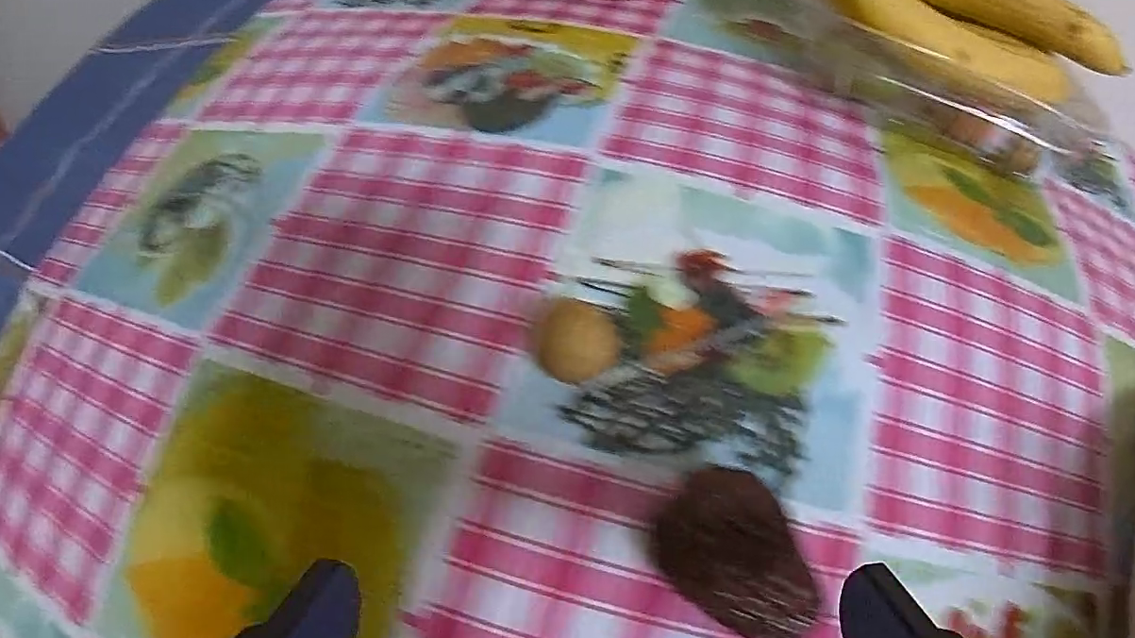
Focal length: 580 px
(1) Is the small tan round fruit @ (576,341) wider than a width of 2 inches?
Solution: No
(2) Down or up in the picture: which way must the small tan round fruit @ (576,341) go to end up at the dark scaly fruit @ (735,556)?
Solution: down
